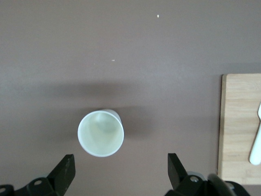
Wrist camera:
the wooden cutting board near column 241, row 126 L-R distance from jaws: 24.0 centimetres right
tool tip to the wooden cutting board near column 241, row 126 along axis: 15.7 centimetres
